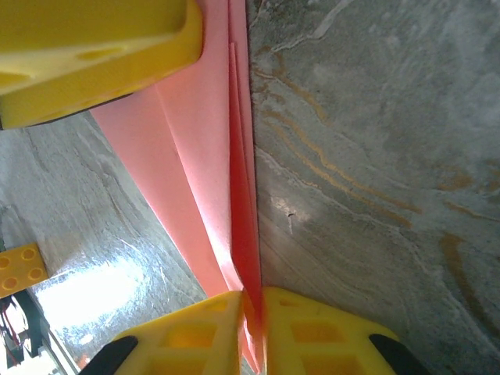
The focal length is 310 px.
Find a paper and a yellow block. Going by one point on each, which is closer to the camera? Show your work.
Paper: at (180, 134), depth: about 9.8 cm
Yellow block: at (21, 263), depth: about 22.9 cm
Comparison: 9.8 < 22.9
Closer to the camera: paper
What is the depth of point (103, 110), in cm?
12.8
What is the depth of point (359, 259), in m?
0.072
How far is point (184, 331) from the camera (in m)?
0.072
